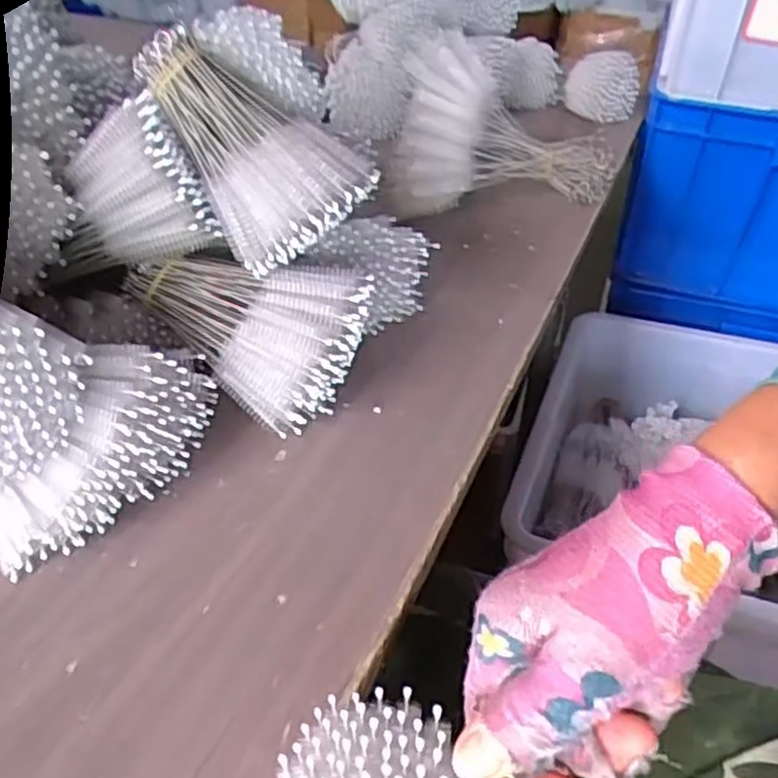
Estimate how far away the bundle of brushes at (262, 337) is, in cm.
47.0
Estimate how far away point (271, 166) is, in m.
0.419
